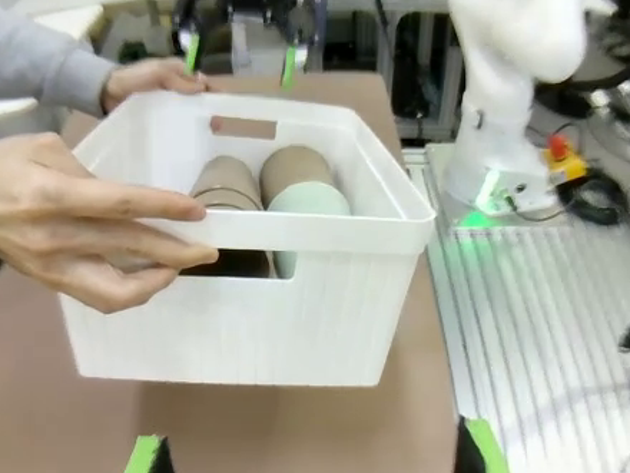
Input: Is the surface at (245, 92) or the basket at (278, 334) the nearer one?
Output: the basket at (278, 334)
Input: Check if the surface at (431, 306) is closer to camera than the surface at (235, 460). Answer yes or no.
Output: no
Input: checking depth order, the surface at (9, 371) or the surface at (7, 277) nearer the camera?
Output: the surface at (9, 371)
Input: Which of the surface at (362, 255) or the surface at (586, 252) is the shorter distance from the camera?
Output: the surface at (362, 255)
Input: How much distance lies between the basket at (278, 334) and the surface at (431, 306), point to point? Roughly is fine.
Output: 298 mm
